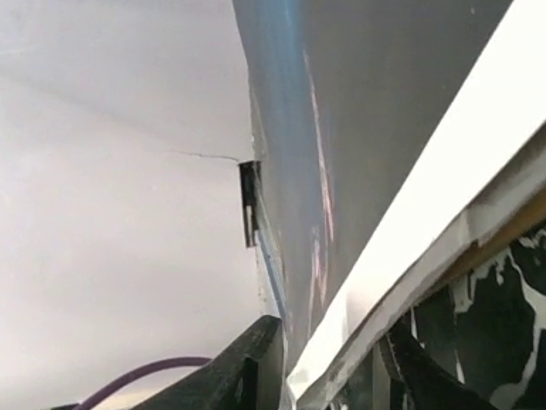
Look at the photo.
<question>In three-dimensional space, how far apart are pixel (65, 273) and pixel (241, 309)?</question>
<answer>Just about 0.175 m.</answer>
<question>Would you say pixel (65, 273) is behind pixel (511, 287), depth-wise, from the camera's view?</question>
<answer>Yes</answer>
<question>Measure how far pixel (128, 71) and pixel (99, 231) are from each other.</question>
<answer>0.156 m or so.</answer>
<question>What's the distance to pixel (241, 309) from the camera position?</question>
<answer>It's 0.653 m away.</answer>
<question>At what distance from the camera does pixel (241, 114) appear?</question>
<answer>0.513 m.</answer>
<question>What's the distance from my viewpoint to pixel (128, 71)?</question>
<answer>Its depth is about 0.481 m.</answer>
